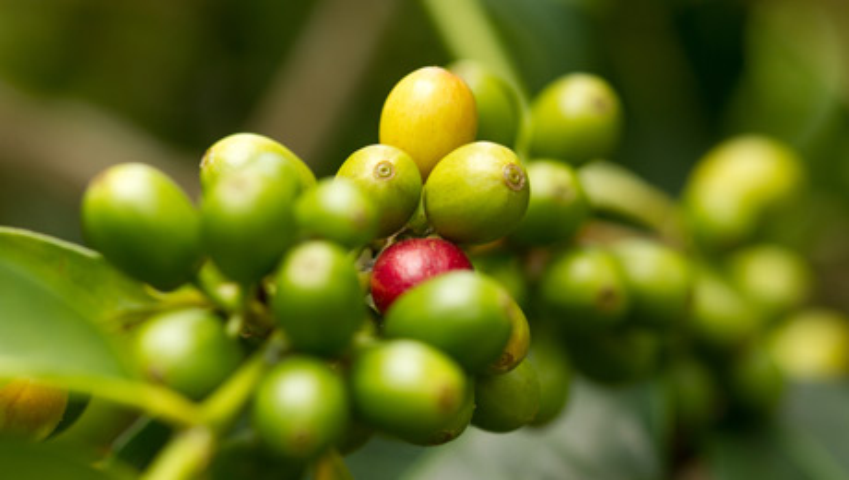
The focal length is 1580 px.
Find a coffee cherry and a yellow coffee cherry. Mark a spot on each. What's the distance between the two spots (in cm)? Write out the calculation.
Coffee cherry: pixel (143, 224), depth ≈ 17.3 cm
Yellow coffee cherry: pixel (429, 117), depth ≈ 18.9 cm
Gap in the image plane ≈ 3.4 cm
Depth gap = 18.9 − 17.3 = 1.6 cm
Distance = √(gap in the image plane² + depth gap²) = √(3.4² + 1.6²) = 3.8 cm
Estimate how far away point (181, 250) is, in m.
0.175
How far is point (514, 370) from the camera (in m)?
0.185
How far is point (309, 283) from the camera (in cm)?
16.5
